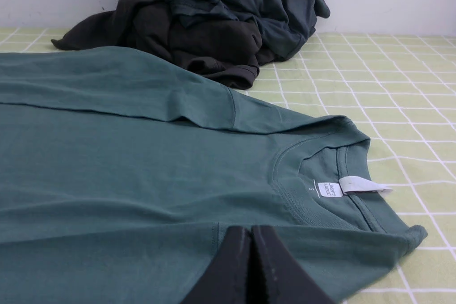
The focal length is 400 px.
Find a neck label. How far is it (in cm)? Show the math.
Position in the image: (366, 186)
Opposite edges: (339, 184), (385, 185)
Apparent size = sqrt((385 - 339)^2 + (185 - 184)^2) = 46 px
True size ≈ 4.3 cm
Distance = focal length * true size / apparent size = 400 * 4.3 / 46 = 37.4 cm
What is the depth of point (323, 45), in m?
0.717
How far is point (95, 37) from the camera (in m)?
0.648
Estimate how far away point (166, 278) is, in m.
0.286
